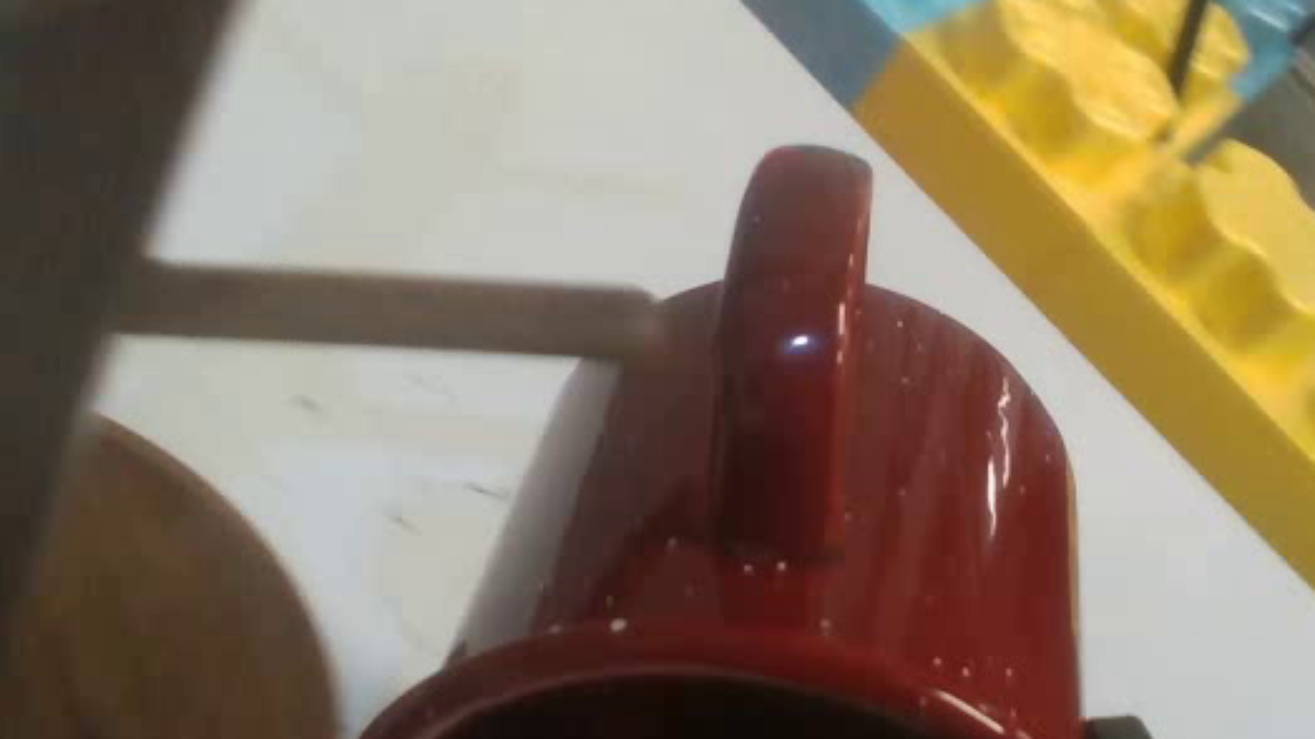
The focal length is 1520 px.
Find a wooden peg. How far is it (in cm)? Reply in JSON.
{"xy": [375, 310], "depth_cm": 19.1}
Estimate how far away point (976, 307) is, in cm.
55.6
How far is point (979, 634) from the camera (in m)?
0.153
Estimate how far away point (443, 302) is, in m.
0.192
